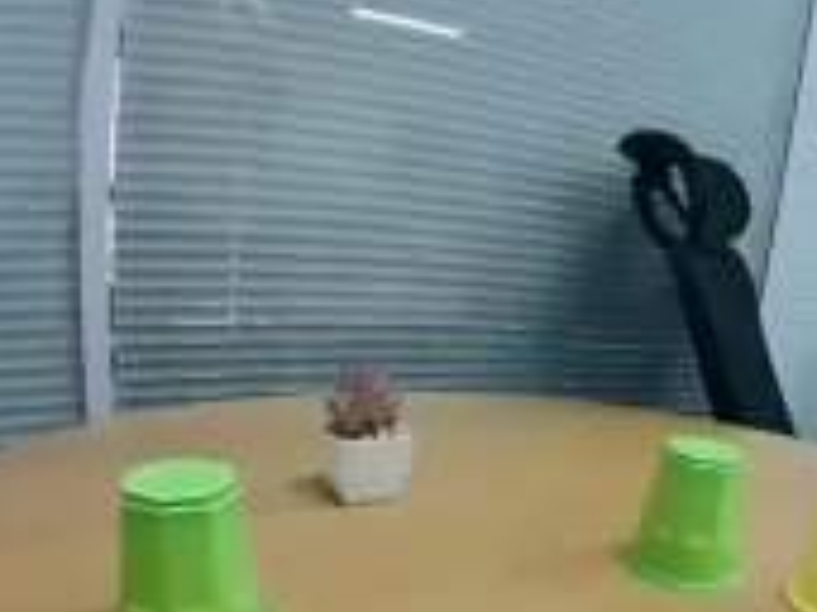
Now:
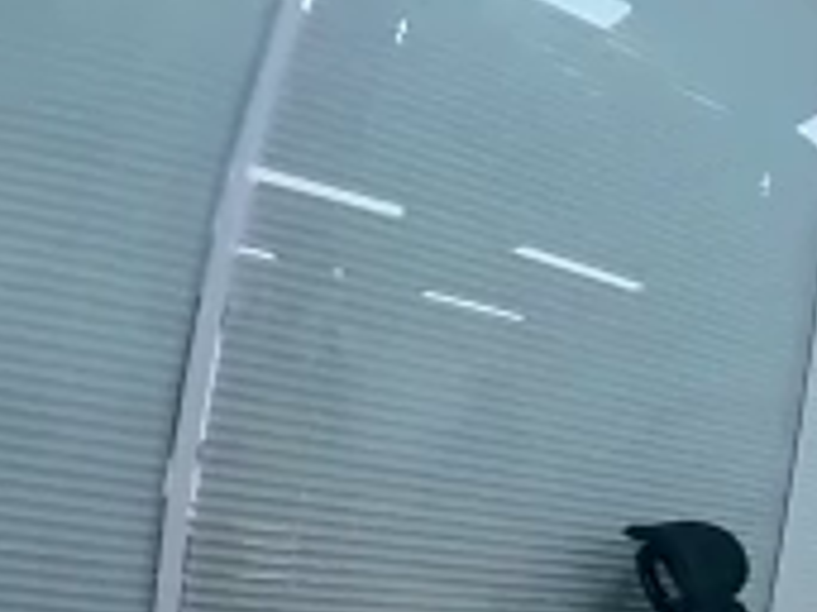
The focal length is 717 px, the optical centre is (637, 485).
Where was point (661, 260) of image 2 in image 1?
out of view
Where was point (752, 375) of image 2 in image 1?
[751, 2]
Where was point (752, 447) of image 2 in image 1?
[751, 83]
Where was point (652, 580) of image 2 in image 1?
[648, 212]
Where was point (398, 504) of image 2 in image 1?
[356, 120]
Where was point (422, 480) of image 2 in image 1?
[383, 92]
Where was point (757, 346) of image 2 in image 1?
out of view
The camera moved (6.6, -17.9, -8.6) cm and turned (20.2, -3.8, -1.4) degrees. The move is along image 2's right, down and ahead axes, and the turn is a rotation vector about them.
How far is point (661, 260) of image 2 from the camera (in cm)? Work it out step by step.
Match in image 1: out of view, so can't triangulate
Depth: about 121.3 cm
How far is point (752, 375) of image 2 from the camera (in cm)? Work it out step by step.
Match in image 1: (751, 2)
Lens distortion: too large to triangulate
Depth: about 134.7 cm
